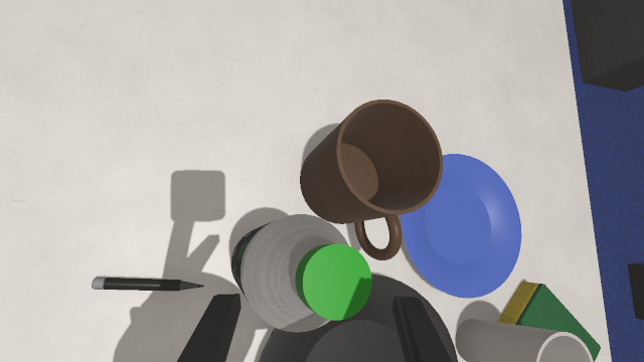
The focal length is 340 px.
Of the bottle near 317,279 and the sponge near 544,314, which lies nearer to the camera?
The bottle.
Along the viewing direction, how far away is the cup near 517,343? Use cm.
29.8 cm.
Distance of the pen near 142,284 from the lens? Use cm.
28.8 cm.
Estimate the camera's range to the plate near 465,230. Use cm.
40.0 cm.
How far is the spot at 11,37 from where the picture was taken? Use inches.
11.8 in.
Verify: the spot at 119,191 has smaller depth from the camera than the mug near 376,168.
Yes.
